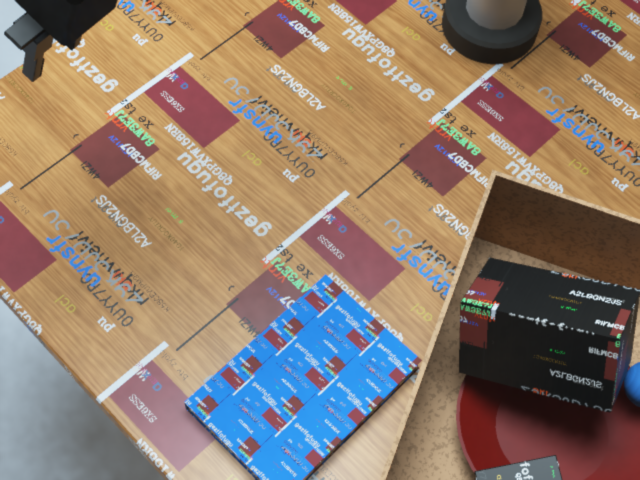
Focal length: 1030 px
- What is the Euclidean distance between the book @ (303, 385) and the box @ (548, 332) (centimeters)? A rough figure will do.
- ~23 cm
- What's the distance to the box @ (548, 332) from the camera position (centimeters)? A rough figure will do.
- ~84 cm
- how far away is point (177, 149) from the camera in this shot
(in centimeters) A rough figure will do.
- ~106 cm
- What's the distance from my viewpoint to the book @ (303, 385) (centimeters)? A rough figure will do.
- ~92 cm
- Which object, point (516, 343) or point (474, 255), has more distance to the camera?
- point (474, 255)
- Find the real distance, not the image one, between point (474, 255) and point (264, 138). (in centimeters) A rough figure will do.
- ~25 cm
